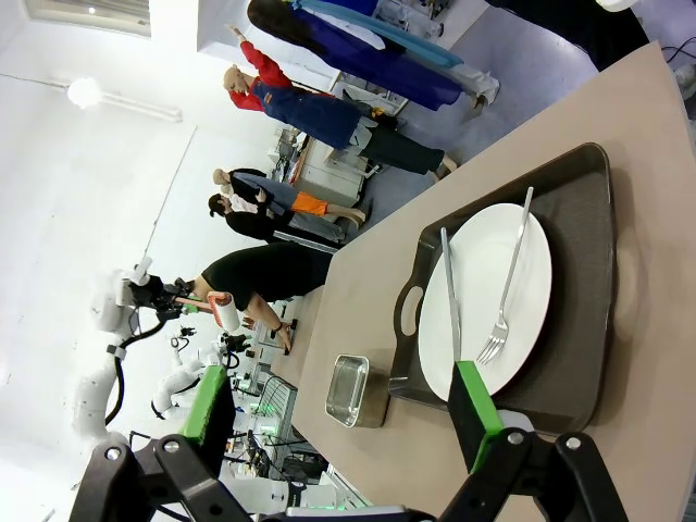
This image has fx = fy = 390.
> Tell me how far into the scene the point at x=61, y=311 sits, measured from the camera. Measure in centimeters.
Roughly 393.6 cm from the viewpoint.
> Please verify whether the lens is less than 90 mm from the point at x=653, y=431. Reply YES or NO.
NO.
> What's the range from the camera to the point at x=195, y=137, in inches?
Maybe 188.8 in.
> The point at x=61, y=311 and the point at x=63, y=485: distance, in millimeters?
Roughly 2253 mm.
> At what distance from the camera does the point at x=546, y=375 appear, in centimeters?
The point at x=546, y=375 sits about 35.6 cm away.
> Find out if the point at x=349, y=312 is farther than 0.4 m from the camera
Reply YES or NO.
YES.
